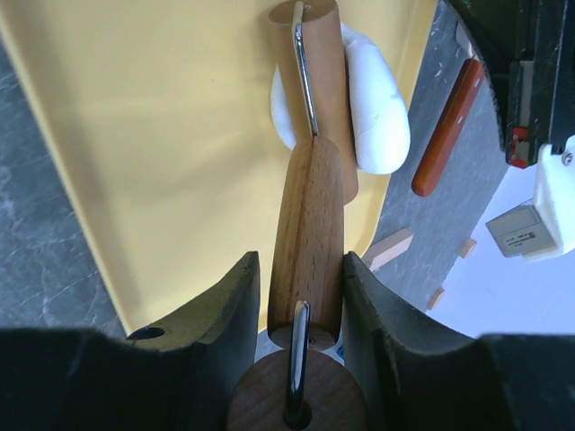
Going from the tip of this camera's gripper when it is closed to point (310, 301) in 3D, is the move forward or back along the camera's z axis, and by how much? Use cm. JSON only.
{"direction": "back", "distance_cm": 3.3}

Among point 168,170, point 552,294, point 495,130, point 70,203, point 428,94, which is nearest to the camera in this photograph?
point 70,203

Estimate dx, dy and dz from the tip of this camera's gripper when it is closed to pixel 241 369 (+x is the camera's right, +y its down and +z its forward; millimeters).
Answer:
(-16, 24, -46)

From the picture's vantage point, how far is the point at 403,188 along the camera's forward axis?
0.383 m

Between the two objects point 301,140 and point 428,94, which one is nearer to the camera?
point 301,140

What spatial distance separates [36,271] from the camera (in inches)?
6.74

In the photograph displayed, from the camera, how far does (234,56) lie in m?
0.175

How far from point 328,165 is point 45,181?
0.364 feet

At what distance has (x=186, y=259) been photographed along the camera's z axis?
0.748 ft

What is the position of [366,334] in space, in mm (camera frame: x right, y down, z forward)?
(17, 26, 85)

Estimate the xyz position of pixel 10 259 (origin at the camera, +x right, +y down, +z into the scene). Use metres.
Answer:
(-0.112, 0.018, 0.160)

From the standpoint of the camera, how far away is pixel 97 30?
135 mm

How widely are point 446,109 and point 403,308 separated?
0.865 feet

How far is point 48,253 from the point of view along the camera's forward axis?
0.170 m

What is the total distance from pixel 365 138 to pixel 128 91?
4.16 inches

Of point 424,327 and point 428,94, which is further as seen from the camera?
point 428,94

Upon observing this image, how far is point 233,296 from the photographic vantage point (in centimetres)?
9.8

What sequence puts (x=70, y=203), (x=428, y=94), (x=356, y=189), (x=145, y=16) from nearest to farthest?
(x=145, y=16)
(x=70, y=203)
(x=356, y=189)
(x=428, y=94)

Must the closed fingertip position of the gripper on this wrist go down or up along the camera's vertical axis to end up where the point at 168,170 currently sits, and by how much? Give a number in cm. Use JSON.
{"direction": "up", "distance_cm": 3.9}

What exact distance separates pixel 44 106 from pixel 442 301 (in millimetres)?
818

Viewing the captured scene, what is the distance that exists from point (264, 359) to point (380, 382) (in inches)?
1.23

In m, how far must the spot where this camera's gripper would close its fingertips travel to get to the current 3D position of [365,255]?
0.256

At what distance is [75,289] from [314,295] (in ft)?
0.434

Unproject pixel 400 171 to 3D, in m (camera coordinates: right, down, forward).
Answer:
(0.104, -0.041, 0.355)

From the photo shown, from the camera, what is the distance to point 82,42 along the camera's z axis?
13.3 centimetres

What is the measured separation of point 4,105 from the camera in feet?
0.428

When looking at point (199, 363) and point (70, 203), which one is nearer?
point (199, 363)
